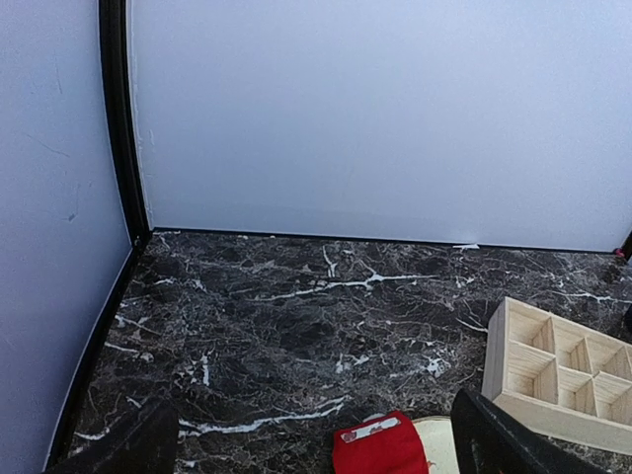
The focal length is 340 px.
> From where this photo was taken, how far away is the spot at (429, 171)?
about 20.6 inches
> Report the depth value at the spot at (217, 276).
about 18.2 inches
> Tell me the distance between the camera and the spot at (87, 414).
about 10.6 inches
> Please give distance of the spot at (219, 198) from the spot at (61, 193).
about 10.2 inches
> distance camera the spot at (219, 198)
about 21.2 inches
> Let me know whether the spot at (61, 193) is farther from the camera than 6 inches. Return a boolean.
true
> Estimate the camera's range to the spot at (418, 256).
about 21.4 inches
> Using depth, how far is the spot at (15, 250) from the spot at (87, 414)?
about 7.1 inches
